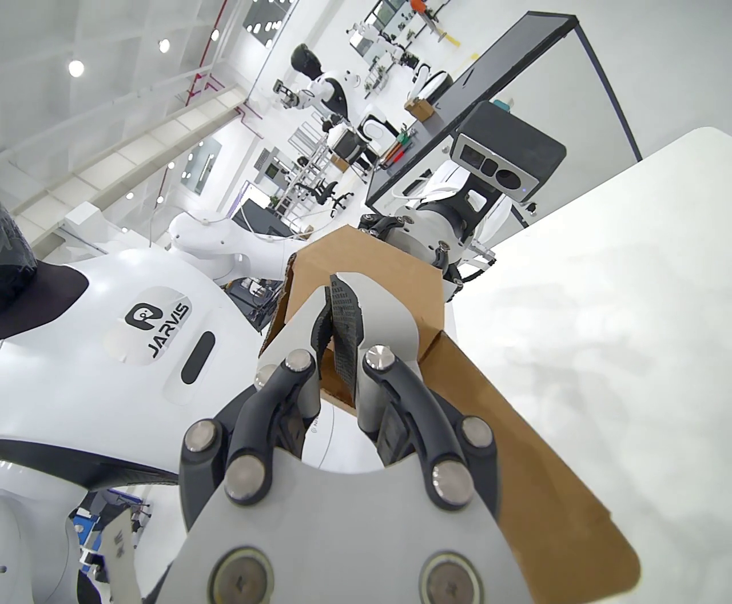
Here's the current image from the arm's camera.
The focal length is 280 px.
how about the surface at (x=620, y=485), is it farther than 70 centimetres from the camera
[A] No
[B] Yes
A

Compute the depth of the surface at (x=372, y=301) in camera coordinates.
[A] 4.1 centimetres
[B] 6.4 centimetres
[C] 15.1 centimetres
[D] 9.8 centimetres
D

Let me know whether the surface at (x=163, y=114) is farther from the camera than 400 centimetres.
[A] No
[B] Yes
B

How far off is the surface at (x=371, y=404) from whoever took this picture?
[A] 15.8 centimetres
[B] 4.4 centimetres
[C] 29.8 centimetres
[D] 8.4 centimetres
D

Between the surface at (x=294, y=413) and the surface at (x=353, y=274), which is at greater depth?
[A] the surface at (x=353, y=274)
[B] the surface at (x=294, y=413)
A

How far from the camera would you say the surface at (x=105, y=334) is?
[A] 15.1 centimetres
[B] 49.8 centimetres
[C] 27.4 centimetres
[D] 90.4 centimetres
C

